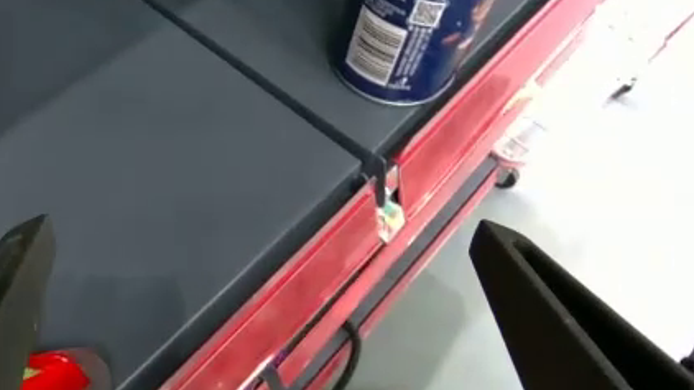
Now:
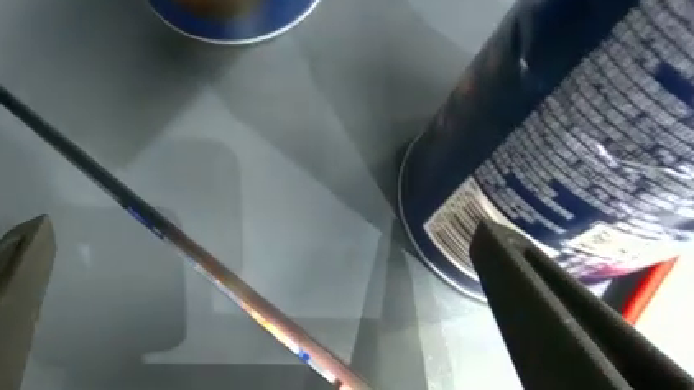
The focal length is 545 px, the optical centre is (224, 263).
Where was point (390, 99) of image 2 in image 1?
out of view
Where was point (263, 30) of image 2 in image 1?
out of view
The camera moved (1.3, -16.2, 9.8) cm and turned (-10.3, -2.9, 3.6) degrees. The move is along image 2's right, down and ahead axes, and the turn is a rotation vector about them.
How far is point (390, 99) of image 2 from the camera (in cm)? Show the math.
In image 1: out of view, so can't triangulate
Depth ≈ 18.2 cm
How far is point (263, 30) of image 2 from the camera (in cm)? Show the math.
In image 1: out of view, so can't triangulate
Depth ≈ 18.5 cm
